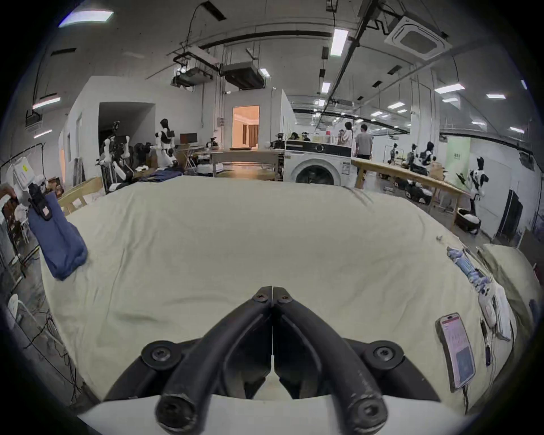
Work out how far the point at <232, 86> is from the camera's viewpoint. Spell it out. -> Five hundred two centimetres.
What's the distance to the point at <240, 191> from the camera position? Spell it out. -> Seventy-five centimetres.
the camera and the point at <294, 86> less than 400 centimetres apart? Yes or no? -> No.
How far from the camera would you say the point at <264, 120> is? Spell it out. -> Five hundred forty-five centimetres.
